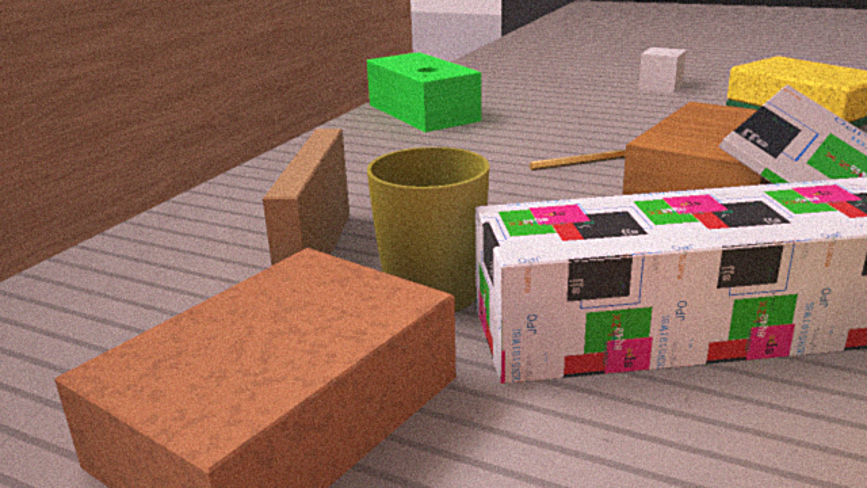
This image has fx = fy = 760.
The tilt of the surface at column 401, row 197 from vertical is 2°.
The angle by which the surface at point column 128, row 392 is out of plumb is 90°.
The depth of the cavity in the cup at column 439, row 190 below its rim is 2 inches.
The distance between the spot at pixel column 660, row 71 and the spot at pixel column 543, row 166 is 9 inches.
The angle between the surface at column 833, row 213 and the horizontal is 0°.
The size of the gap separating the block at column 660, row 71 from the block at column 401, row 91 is 6 inches.
